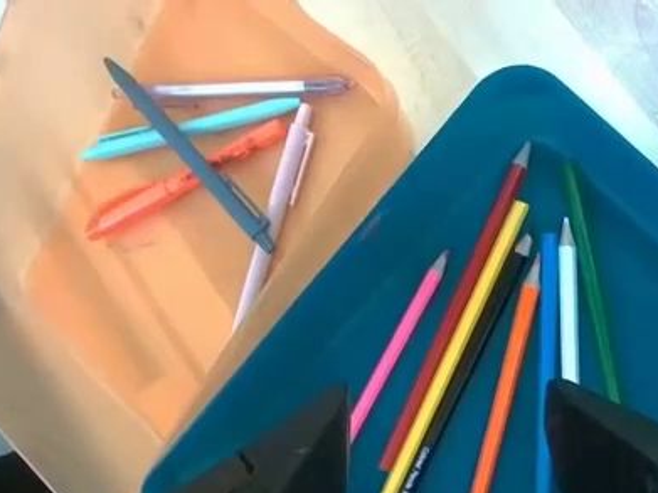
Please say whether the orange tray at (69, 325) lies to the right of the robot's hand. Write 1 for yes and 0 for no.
0
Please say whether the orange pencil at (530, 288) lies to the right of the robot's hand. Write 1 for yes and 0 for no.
1
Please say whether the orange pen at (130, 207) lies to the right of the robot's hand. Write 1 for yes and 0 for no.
0
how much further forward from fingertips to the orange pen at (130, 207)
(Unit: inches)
8.6 in ahead.
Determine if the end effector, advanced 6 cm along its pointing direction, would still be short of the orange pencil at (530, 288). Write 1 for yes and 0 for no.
1
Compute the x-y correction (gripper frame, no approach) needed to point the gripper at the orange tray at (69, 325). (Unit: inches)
It's 8.5 in left and 3.0 in down in the gripper's frame.
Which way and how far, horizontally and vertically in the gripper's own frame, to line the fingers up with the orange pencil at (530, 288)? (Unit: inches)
It's 2.0 in right and 0.9 in down.
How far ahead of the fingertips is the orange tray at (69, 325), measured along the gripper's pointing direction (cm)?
Roughly 22.1 cm.
